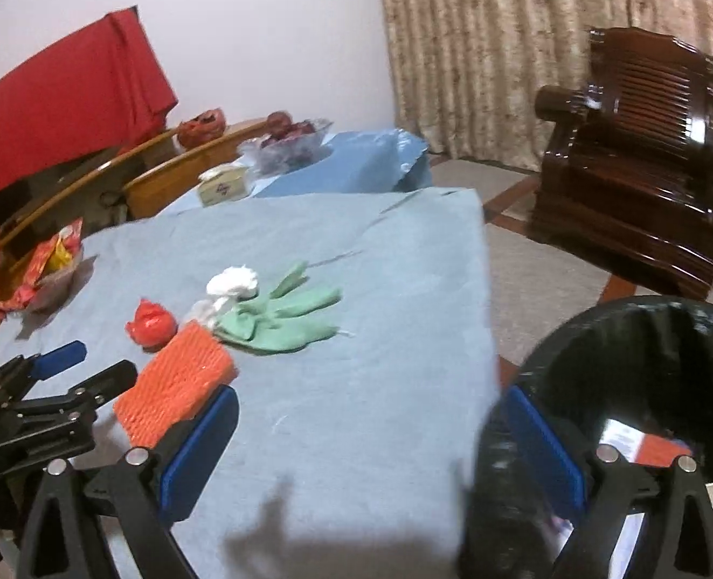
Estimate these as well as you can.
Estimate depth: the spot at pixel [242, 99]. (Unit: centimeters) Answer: 162.6 centimeters
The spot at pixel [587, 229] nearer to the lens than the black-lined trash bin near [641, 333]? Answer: no
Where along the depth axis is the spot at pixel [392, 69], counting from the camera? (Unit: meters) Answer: 2.166 meters
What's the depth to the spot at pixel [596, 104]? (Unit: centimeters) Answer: 106.9 centimeters
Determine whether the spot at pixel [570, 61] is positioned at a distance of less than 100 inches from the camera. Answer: yes
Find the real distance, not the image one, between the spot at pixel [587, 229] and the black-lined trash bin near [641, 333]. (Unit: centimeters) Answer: 99.9 centimeters
